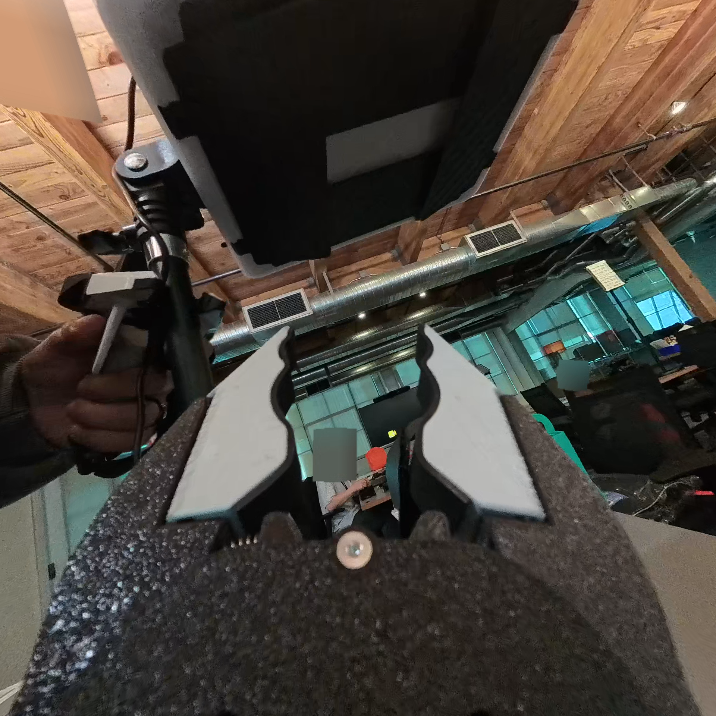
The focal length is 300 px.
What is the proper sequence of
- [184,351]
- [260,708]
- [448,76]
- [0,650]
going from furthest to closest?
[0,650]
[448,76]
[184,351]
[260,708]

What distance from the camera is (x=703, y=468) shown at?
95.7cm

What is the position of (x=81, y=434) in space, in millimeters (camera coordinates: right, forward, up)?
(-191, 208, -53)

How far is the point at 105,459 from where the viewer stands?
8.65 inches

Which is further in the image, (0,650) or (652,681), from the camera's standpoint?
(0,650)

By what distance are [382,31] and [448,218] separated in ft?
14.581

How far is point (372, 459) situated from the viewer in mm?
4577

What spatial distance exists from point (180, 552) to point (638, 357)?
6813mm

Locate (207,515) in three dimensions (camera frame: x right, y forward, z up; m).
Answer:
(-0.030, 0.061, -0.032)

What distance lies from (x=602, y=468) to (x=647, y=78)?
4059 millimetres

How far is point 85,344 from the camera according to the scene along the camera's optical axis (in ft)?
0.636

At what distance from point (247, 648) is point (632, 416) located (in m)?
1.909

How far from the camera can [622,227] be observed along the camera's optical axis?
15.163 feet

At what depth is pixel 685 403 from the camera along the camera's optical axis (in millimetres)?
2567

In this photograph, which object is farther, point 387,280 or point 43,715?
point 387,280

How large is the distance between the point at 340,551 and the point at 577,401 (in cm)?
203.2

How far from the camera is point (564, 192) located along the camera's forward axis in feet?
14.040

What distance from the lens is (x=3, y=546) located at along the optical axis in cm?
290.4

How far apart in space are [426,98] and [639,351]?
6.598 metres

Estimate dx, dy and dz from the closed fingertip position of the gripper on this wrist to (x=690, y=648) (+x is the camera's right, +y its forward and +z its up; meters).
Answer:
(0.511, 0.308, -0.461)

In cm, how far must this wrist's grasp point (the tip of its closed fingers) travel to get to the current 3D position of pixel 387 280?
346.1

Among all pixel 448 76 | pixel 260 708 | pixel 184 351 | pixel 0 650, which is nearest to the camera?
pixel 260 708

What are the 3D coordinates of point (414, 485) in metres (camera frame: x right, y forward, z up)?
(0.014, 0.076, -0.032)

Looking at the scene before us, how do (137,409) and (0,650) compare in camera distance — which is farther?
(0,650)

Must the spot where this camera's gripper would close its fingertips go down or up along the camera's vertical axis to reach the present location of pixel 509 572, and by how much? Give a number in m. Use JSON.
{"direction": "down", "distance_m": 0.050}

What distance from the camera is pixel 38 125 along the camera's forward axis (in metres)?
1.447

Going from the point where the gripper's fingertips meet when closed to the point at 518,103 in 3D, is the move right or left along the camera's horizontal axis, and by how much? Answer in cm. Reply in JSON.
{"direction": "right", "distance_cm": 13.0}
